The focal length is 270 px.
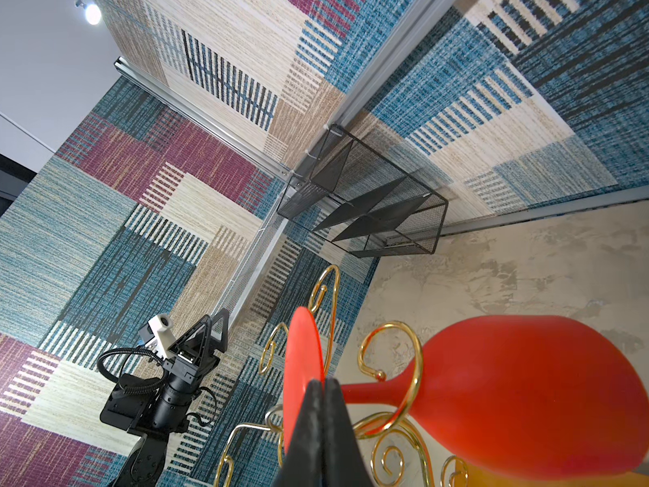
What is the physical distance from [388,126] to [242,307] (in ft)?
1.826

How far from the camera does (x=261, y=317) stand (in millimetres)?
852

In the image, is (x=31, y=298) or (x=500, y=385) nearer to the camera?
(x=500, y=385)

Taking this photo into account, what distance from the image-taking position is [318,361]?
0.333ft

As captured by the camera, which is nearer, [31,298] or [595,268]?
[595,268]

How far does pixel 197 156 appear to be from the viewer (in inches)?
32.48

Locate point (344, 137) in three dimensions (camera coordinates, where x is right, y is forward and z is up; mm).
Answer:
(40, 546, 198)

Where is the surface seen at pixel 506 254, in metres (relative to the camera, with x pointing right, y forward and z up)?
(0.337, 0.511, -0.019)

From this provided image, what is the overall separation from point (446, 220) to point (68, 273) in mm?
970

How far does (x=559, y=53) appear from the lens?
0.320 m

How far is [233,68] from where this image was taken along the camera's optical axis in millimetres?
573

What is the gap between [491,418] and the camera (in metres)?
0.123

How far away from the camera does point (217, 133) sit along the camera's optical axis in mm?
838

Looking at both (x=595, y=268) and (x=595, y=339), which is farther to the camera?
(x=595, y=268)

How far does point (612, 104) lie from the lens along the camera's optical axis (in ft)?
1.106

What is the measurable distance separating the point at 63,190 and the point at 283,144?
1.888ft

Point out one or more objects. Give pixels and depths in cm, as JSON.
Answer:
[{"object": "red bowl", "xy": [527, 391], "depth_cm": 12.2}]

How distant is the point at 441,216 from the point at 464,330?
484 mm
